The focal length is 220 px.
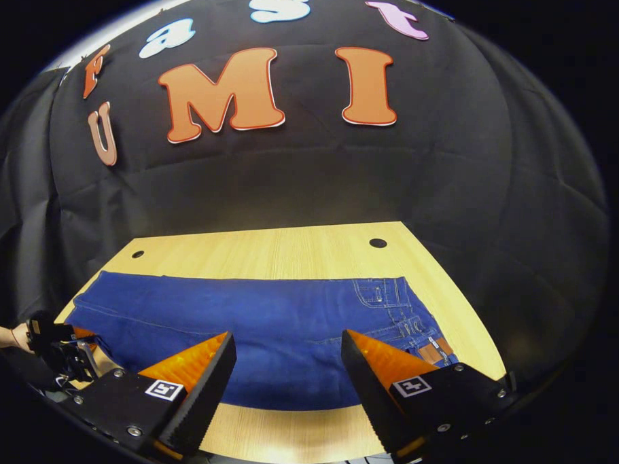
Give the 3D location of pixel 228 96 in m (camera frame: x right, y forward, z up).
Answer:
(-0.179, 0.399, 0.375)

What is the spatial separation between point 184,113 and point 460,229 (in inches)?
37.45

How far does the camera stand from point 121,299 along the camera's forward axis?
0.365m

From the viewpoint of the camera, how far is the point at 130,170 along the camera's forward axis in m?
0.485

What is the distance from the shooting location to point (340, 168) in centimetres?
55.8

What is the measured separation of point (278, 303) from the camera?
0.400 metres

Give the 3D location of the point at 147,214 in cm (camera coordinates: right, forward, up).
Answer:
(-55.5, 59.6, 7.7)

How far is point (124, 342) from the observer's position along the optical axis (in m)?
0.253

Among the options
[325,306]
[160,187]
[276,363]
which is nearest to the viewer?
[276,363]

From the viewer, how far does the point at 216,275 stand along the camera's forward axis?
1.610 ft

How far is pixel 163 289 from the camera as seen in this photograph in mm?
418

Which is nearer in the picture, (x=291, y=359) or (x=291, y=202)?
(x=291, y=359)

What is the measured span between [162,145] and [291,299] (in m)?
0.569

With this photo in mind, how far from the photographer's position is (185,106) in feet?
1.298

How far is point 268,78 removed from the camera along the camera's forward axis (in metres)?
0.381

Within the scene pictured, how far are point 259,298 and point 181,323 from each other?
0.172 m

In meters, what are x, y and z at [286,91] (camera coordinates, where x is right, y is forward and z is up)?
(-0.041, 0.410, 0.377)

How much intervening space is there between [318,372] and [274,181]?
51.3 centimetres

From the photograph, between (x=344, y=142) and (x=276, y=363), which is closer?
(x=276, y=363)

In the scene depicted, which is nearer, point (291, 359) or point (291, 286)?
point (291, 359)

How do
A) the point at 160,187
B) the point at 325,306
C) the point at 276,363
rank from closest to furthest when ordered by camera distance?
the point at 276,363 < the point at 325,306 < the point at 160,187

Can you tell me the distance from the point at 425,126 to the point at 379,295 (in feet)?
1.664

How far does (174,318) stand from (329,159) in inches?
21.93
